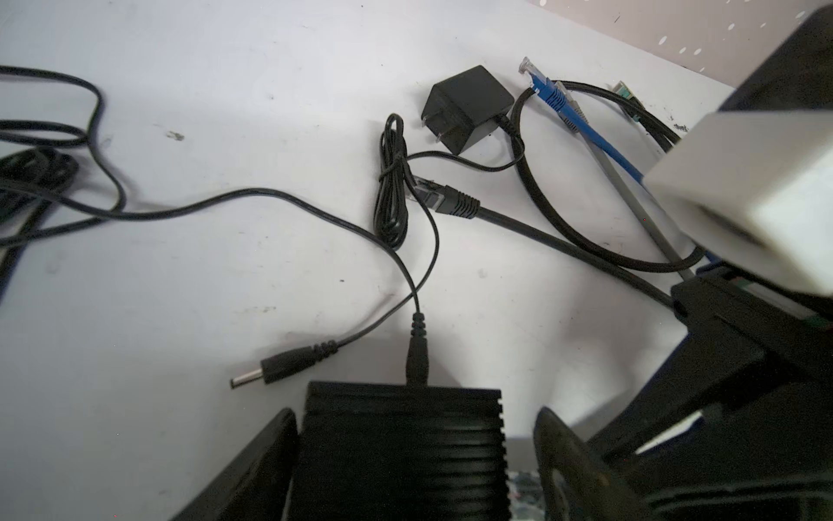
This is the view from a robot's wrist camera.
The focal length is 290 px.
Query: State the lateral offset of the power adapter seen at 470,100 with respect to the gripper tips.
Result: right: 0.035 metres
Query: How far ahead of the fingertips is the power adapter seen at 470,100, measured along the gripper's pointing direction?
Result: around 0.131 metres
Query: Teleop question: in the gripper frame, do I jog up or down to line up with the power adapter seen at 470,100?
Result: up
